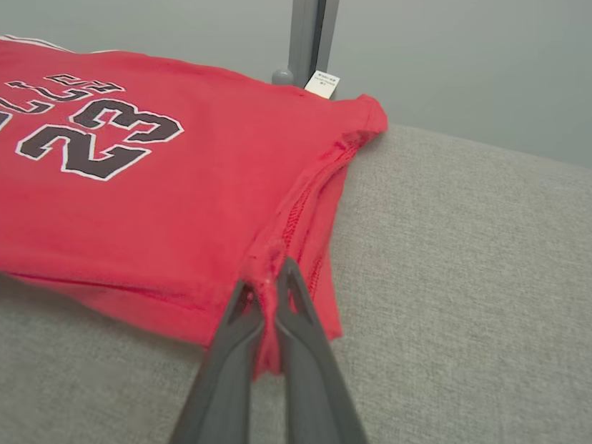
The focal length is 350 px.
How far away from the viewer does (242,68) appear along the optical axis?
0.61 meters

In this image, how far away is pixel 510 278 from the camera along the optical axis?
19.3 cm

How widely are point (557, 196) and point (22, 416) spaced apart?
1.074 feet

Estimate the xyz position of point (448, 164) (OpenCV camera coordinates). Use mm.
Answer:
(109, -41, 267)

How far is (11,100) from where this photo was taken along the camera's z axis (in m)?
0.24

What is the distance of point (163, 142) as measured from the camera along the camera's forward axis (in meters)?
0.22

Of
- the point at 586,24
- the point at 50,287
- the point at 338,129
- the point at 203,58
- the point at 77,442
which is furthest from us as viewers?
the point at 203,58

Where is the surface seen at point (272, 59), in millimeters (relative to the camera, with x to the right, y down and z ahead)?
(-40, -267, 593)

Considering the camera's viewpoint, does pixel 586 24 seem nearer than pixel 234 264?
No

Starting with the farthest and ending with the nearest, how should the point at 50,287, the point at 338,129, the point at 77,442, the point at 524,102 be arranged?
the point at 524,102
the point at 338,129
the point at 50,287
the point at 77,442

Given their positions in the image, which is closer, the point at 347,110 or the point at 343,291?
the point at 343,291

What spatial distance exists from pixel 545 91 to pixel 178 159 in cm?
54.0

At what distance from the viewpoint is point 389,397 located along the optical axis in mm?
141

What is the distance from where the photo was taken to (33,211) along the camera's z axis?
6.57 inches

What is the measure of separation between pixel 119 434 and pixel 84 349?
38 millimetres

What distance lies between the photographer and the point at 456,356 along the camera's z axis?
157 mm

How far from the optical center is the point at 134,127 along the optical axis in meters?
0.23

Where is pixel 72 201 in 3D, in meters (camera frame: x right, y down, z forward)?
(-0.117, -0.011, 0.175)

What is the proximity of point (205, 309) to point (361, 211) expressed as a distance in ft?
0.36

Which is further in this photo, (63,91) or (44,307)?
(63,91)

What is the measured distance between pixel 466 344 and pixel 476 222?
0.285ft

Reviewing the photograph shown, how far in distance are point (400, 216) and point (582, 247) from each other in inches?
4.34

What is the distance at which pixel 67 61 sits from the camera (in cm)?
29.6
